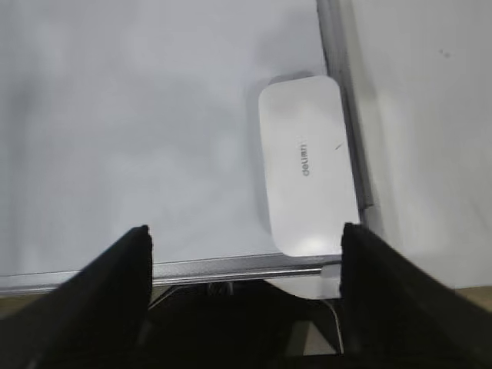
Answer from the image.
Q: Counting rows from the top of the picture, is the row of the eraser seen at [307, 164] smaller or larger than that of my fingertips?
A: smaller
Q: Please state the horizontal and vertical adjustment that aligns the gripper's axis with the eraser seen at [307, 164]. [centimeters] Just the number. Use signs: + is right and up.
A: 4.7, -3.3
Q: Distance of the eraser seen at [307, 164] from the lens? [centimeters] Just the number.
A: 26.5
